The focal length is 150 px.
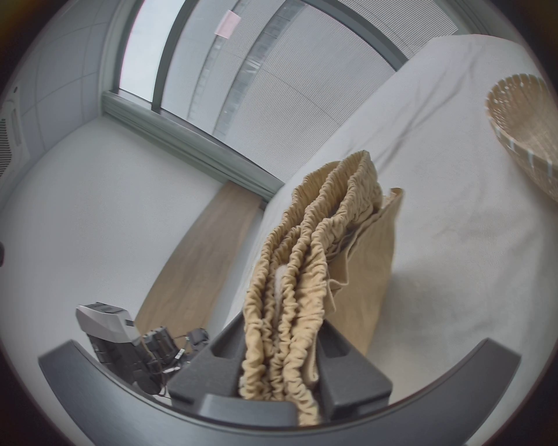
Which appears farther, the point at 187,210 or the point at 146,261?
the point at 187,210

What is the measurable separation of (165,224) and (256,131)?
1.041 meters

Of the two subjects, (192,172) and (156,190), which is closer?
(156,190)

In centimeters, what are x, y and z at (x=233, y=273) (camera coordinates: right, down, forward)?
(-31.7, 34.8, 100.1)

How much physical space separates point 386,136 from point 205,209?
4.009ft

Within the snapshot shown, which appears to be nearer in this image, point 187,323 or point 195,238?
point 187,323

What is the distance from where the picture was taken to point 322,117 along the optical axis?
3.120 ft

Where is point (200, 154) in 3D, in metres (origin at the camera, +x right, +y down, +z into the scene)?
(-0.703, -0.630, 1.202)

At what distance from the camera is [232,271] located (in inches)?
39.53

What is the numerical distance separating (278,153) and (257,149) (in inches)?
7.85

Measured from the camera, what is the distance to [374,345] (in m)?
0.169

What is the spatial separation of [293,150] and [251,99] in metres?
0.547

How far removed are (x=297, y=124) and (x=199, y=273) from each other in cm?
128.8

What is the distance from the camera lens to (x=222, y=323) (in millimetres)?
781

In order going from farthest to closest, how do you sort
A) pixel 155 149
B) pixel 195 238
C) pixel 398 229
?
pixel 155 149 > pixel 195 238 > pixel 398 229

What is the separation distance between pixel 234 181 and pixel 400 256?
1.414 m

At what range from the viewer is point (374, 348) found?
16.6cm

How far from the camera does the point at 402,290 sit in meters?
0.184

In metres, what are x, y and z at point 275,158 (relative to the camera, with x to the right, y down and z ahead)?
(-0.029, -0.583, 1.299)

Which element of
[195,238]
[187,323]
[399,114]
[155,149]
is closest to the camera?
[399,114]

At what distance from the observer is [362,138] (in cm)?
52.1

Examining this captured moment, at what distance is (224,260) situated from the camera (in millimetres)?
1007

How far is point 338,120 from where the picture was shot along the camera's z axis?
3.052 ft
